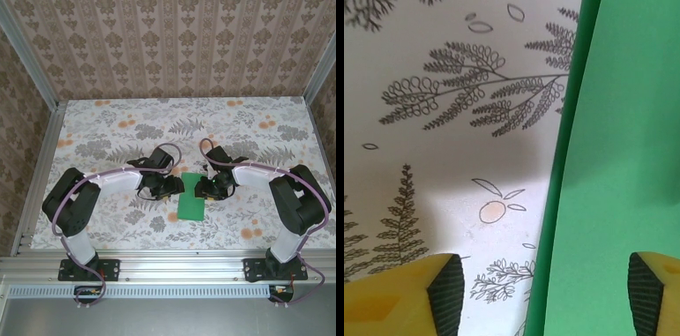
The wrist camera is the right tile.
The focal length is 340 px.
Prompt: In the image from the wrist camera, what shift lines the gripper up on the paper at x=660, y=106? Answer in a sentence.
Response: In its own frame, the gripper should go toward the paper at x=660, y=106 by 4.2 centimetres right and 2.9 centimetres up.

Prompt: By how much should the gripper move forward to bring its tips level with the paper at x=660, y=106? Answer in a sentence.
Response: The gripper's remaining advance to be level with the paper at x=660, y=106 is 4.9 centimetres.

